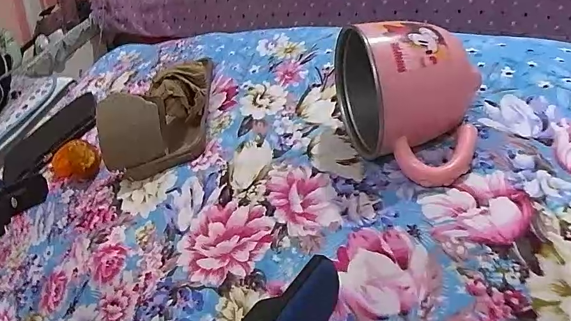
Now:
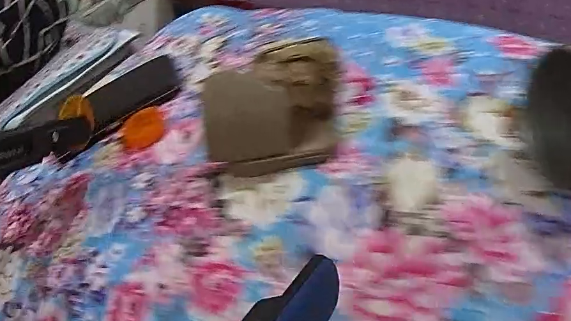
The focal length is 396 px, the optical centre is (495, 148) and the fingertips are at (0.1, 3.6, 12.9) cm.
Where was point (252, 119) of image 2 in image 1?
[135, 131]
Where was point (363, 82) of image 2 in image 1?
[231, 90]
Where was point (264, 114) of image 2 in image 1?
[144, 125]
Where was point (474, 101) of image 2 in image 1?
[313, 92]
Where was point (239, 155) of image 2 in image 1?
[129, 162]
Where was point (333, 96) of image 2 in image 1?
[205, 105]
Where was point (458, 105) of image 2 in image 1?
[299, 97]
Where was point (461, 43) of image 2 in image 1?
[312, 43]
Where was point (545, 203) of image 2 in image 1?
[352, 168]
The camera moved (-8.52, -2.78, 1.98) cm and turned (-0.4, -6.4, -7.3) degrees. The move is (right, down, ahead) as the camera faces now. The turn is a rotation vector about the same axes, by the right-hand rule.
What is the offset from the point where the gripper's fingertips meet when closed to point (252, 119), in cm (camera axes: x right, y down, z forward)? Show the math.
In image 1: (135, 131)
Lens distortion: too large to triangulate
Estimated depth ≈ 19.3 cm
Right of the camera ≈ -13.7 cm
Down from the camera ≈ -1.6 cm
From the fingertips = (right, down, depth) - fingertips = (-13.7, -1.6, 19.3) - (0.1, 3.6, 12.9) = (-13.8, -5.2, 6.4) cm
Is that point where the fingertips would close? no
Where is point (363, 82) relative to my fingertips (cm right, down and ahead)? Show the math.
In image 1: (231, 90)
Lens distortion: too large to triangulate
Estimated depth ≈ 28.1 cm
Right of the camera ≈ -9.9 cm
Down from the camera ≈ -4.9 cm
From the fingertips = (right, down, depth) - fingertips = (-9.9, -4.9, 28.1) - (0.1, 3.6, 12.9) = (-10.0, -8.5, 15.2) cm
Is that point where the fingertips would close? no
